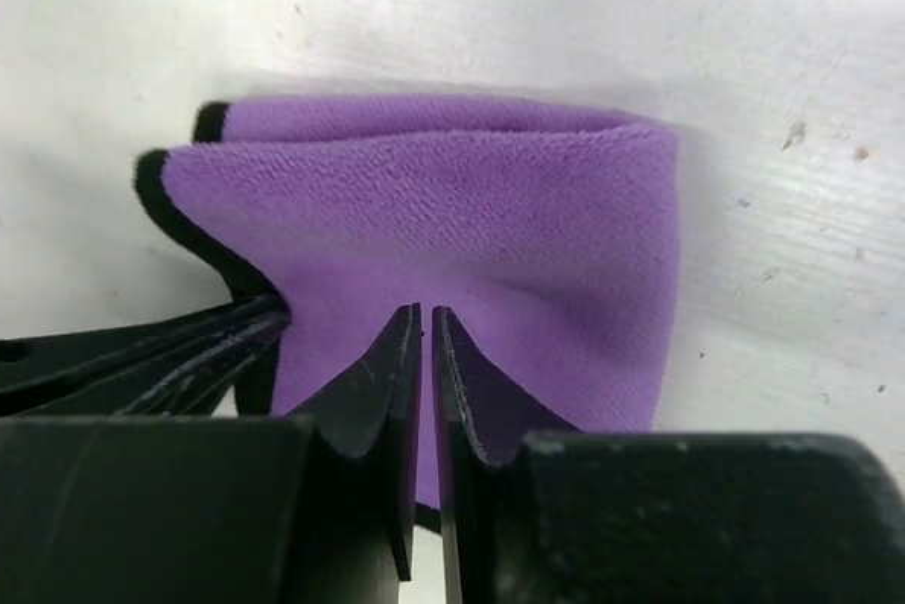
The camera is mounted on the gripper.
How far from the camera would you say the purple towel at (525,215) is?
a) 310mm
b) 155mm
b
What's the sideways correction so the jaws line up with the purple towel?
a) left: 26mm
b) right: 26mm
b
